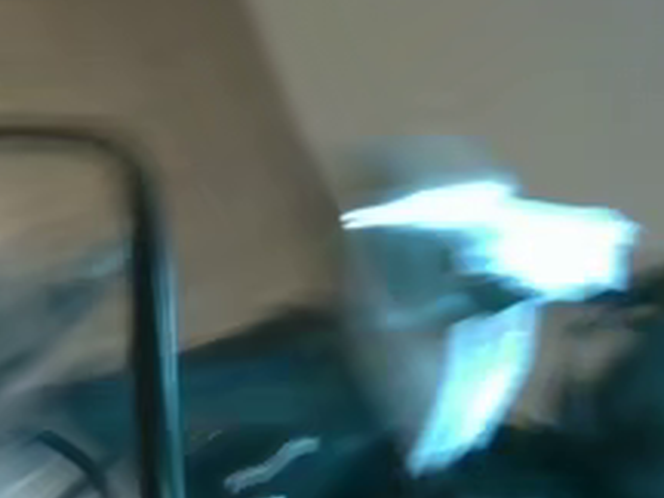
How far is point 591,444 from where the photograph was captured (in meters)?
0.30

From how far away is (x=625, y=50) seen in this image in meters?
0.82

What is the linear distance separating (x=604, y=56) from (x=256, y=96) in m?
0.28

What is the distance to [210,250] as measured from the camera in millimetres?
727

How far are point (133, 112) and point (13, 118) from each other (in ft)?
0.41

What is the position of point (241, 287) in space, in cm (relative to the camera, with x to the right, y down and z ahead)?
(-7.0, 2.9, 74.7)

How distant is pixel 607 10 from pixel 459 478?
2.048ft

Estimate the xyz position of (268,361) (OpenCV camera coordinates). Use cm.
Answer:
(-1.8, 3.0, 26.7)

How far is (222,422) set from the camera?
249 mm

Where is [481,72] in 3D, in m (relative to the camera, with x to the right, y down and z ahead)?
(0.120, -0.146, 0.861)

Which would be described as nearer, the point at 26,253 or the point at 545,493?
the point at 545,493

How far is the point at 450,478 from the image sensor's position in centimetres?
27.0

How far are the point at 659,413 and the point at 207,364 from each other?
0.407 feet

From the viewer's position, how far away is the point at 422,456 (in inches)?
10.45

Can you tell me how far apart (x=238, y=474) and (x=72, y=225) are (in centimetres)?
37.3

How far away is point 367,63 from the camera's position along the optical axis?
89.0 centimetres

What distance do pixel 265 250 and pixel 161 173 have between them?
132mm

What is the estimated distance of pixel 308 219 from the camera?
0.88 metres

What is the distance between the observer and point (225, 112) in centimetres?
80.8
